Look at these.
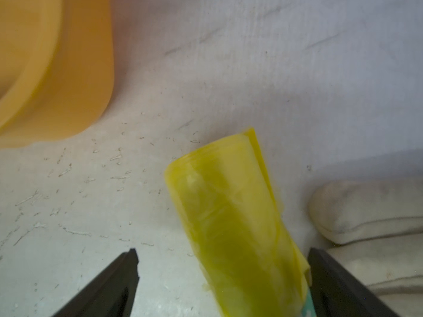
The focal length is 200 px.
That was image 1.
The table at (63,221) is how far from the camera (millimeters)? Around 149 mm.
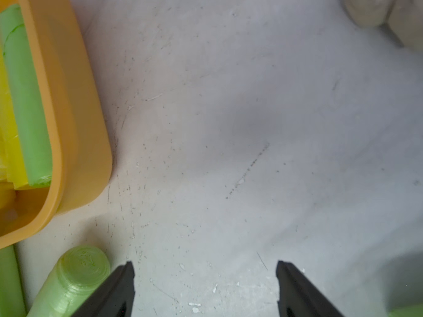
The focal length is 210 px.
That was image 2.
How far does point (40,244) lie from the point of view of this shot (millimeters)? Around 236 mm.
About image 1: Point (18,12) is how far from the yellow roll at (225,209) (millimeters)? Around 204 mm.
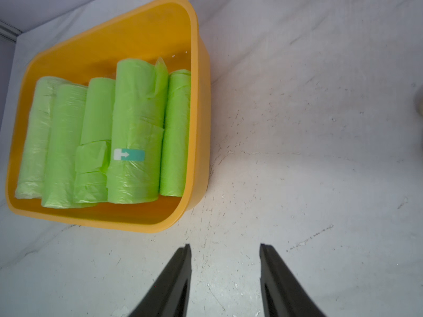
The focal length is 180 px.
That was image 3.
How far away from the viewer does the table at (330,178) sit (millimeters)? Around 181 mm.
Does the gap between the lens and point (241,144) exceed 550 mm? Nope.
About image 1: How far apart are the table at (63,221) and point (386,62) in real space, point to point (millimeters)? Around 259 mm.
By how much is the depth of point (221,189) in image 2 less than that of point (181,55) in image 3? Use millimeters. 94 mm.
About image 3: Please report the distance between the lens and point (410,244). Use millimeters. Around 151 mm.
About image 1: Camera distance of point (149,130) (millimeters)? Around 147 mm.
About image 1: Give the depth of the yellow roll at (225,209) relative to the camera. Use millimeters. Around 94 mm.
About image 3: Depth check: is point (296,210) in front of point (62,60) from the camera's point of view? Yep.
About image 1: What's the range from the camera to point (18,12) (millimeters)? Around 151 mm.
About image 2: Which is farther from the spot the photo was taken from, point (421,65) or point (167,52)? Point (167,52).
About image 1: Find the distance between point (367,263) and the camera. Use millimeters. Around 122 mm.
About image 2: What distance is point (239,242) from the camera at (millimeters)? Around 175 mm.
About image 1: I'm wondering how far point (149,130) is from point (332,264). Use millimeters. Around 130 mm.
